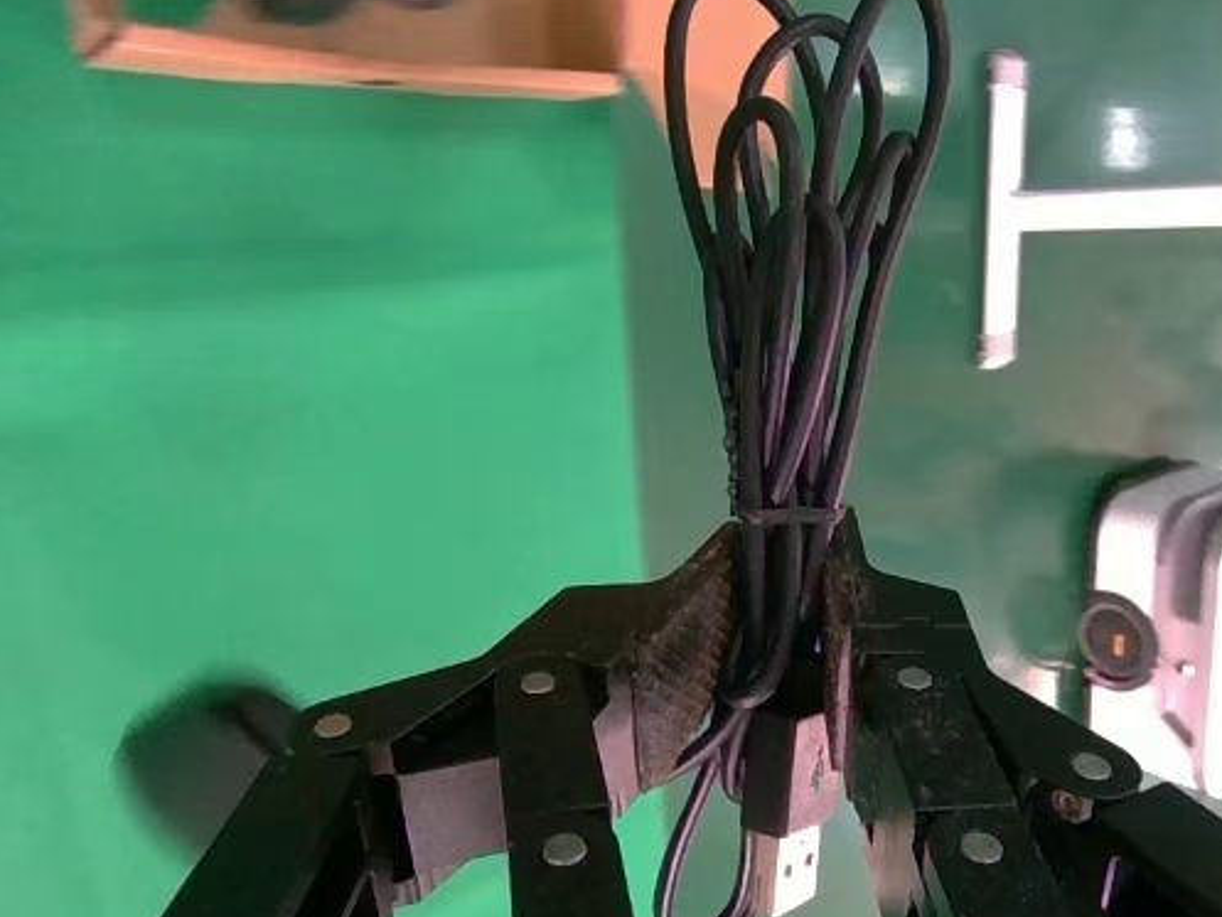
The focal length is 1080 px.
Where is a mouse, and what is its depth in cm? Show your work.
Location: (193, 758)
Edge pixels: (140, 820), (255, 676)
Span in the image = sqrt((255 - 140)^2 + (820 - 676)^2) = 184 px
Actual span ≈ 6.2 cm
Depth = focal length * actual span / span in the image = 1080 * 6.2 / 184 = 36.4 cm
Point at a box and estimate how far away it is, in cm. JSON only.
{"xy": [402, 55], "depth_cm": 37.5}
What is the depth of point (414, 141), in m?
0.39
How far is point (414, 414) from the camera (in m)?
0.41
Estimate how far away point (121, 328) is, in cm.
34.6
